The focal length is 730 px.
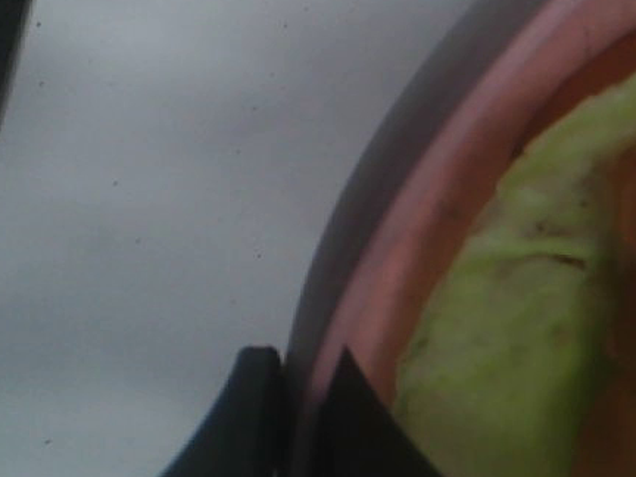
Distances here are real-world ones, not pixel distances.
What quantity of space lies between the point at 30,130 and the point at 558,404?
6.28 inches

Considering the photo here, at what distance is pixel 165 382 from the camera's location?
266mm

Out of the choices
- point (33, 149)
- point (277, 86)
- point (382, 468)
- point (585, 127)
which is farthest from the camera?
point (277, 86)

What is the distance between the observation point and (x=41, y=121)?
0.21 metres

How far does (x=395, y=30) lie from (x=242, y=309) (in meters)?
0.11

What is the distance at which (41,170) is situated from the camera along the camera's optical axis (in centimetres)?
21.5

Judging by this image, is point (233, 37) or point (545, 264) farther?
point (233, 37)

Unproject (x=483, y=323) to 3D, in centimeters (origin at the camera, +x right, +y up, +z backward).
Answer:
(2.7, -1.4, -12.0)

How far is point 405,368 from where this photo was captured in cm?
12.1

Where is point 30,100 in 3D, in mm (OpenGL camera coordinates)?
(-82, 39, -206)

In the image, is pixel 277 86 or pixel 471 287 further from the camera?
pixel 277 86

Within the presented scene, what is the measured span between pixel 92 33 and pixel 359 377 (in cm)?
14.3

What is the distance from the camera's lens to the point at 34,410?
0.819 ft

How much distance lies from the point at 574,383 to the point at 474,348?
19mm

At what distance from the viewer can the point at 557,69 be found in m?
0.11

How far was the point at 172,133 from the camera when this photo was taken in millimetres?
226

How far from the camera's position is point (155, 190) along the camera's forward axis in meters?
0.23
